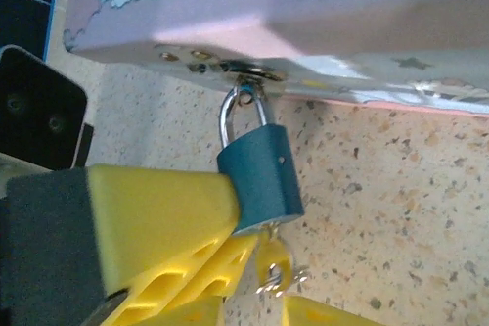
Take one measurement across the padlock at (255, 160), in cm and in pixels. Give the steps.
True size ≈ 4.2 cm
Edge pixels: (237, 84), (270, 224)
Size in pixels = √((270 - 237)² + (224 - 84)²) = 144 px
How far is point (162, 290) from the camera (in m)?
0.100
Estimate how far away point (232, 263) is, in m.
0.116
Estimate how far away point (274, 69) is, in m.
0.092
